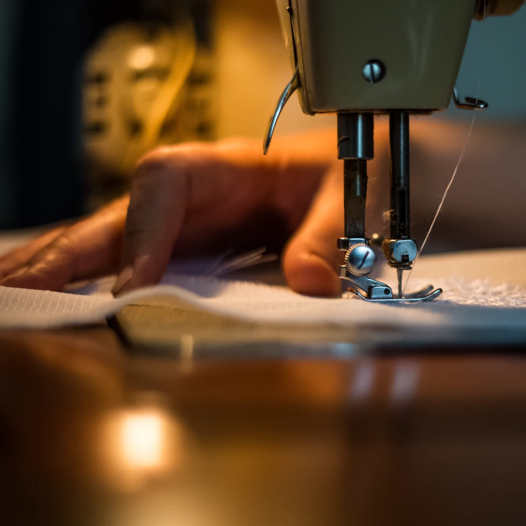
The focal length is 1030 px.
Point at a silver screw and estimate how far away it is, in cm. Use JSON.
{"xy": [360, 260], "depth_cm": 31.7}
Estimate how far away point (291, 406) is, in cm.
24.8
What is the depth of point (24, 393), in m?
0.258
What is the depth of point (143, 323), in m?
0.306
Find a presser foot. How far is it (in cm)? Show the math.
Pixel: (385, 290)
Edge pixels: (340, 276), (437, 296)
Size in the image = sqrt((437 - 340)^2 + (296 - 276)^2) = 99 px
True size: about 3.2 cm
Depth = focal length * true size / size in the image = 1030 * 3.2 / 99 = 33.3 cm
